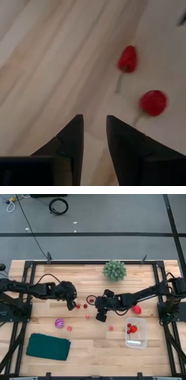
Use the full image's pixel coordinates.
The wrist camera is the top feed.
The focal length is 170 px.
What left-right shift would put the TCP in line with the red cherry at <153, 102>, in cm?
right: 6
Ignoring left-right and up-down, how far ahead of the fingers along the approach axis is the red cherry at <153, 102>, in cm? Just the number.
5
